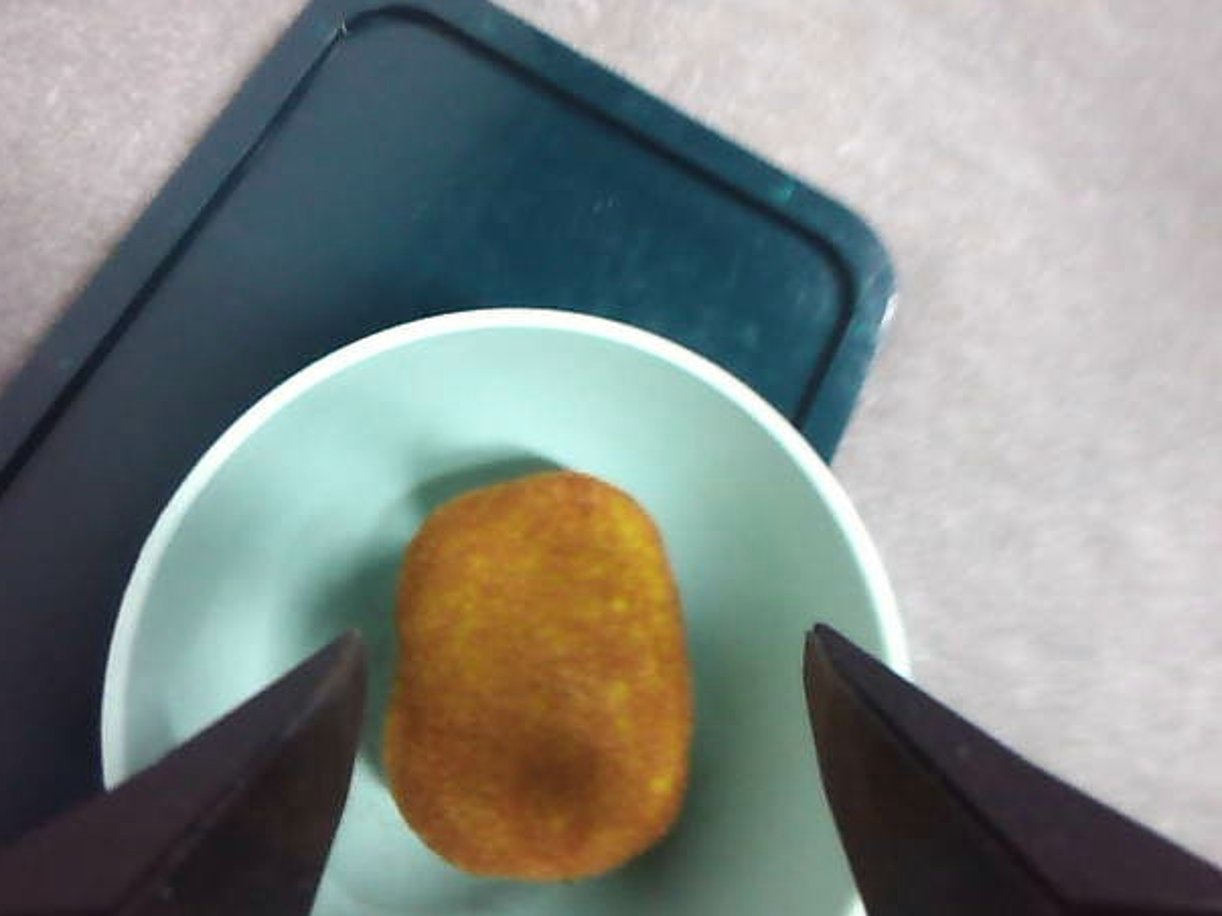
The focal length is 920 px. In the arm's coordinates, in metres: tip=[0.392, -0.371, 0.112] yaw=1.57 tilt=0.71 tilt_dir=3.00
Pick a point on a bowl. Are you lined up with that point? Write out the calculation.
Bowl: at (274, 550)
Where the gripper would land if it went straight down: (572, 678)
Gap right in the picture ≈ -0.055 m
Gap up in the picture ≈ 0.025 m
Picture right, in the arm's axes = (cos(yaw), sin(yaw)) = (cos(1.57), sin(1.57)) = (0.001, 1.000)
Picture up, in the arm's axes = (-sin(yaw), cos(yaw)) = (-1.000, 0.001)
Move = gap right × picture right + gap up × picture up = -0.055 × (0.001, 1.000) + 0.025 × (-1.000, 0.001) = (-0.025, -0.055) m
Target = tip + move = (0.392, -0.371) + (-0.025, -0.055) = (0.367, -0.426) m
Distance to move = √((-0.025)² + (-0.055)²) = 0.060 m
Lined up (within 0.02 m)? 0.060 ≥ 0.02, so no
